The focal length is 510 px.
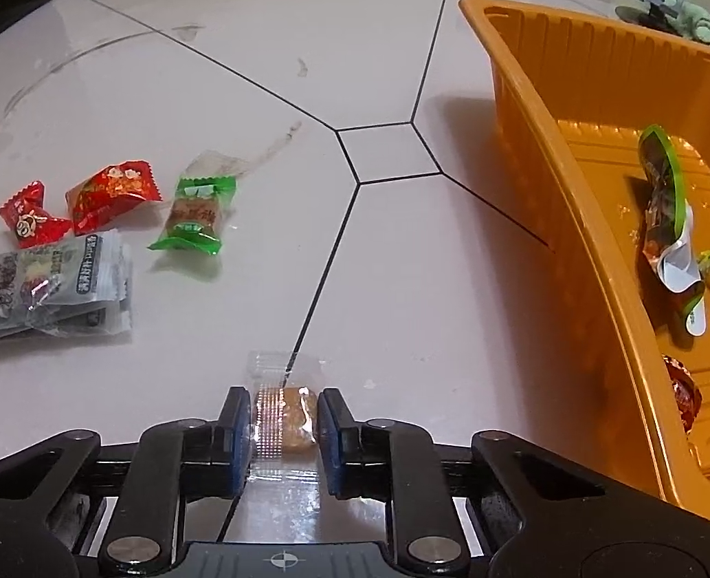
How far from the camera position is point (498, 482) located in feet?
0.252

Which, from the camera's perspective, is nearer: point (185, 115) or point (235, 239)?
point (235, 239)

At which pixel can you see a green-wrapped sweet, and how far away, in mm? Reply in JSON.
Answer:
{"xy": [194, 213], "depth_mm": 208}

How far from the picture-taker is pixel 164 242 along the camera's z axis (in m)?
0.203

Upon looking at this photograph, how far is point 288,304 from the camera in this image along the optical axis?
0.667 ft

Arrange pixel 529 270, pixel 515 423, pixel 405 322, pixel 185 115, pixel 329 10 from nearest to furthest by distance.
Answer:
pixel 515 423
pixel 405 322
pixel 529 270
pixel 185 115
pixel 329 10

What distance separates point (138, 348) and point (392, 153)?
0.528ft

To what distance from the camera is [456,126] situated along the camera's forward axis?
28.4 centimetres

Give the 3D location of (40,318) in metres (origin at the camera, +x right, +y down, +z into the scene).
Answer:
(-0.118, 0.012, 0.169)

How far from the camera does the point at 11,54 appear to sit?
13.31 inches

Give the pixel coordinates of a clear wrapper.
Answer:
(295, 421)

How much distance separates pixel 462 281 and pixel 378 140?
9.9 cm

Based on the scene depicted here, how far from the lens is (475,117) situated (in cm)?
29.2

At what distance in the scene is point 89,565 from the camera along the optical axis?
51 mm

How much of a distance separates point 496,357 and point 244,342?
9.8cm

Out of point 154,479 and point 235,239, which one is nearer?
point 154,479

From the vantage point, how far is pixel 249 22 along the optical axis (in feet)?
1.175

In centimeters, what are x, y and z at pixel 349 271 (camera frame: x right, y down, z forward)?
(-0.2, -0.7, 21.5)

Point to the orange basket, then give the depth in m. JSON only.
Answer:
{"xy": [525, 97], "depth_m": 0.186}

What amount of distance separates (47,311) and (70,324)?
11 millimetres
